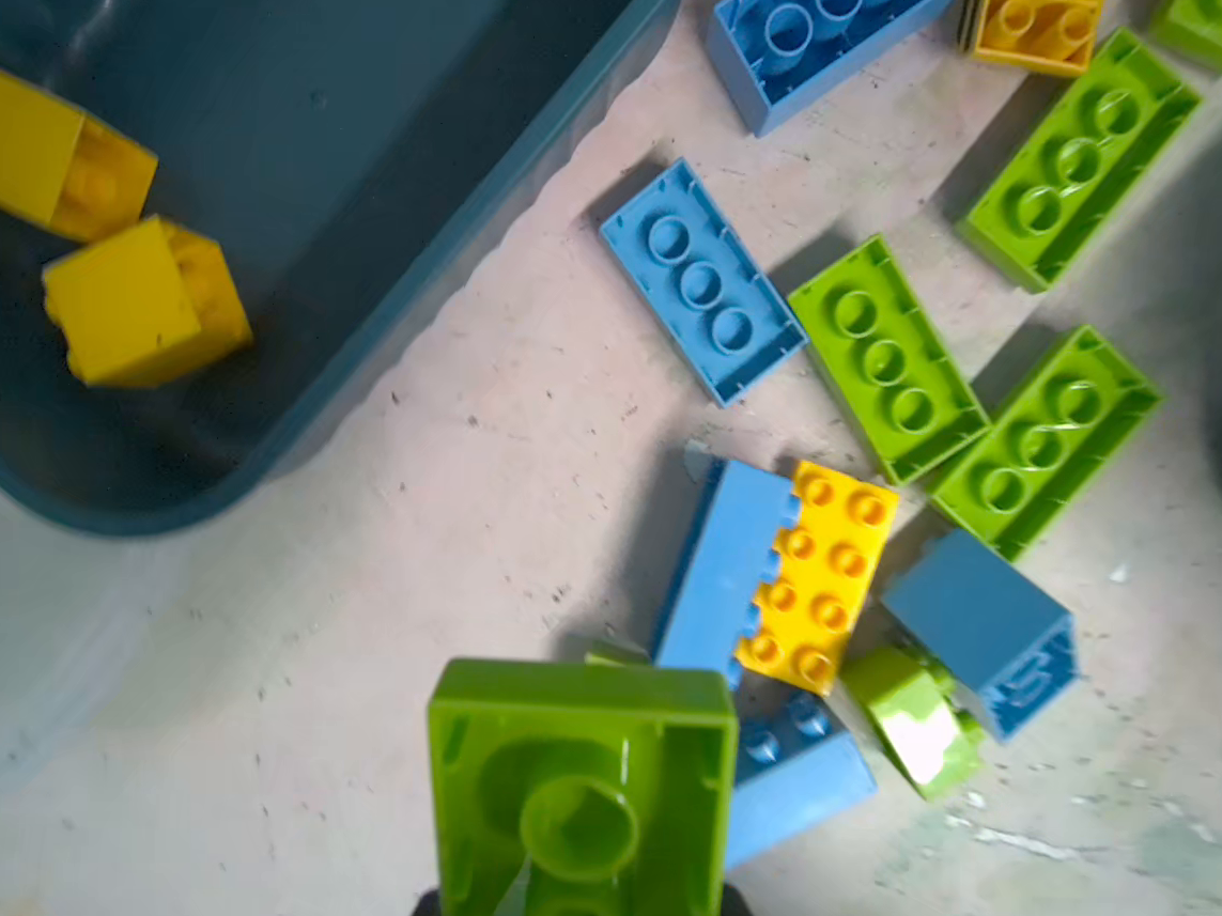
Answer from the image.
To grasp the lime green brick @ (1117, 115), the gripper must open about 3.1 cm.
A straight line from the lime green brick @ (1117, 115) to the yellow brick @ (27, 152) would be 31.2 cm long.
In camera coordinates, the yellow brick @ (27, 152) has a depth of 20.2 cm.
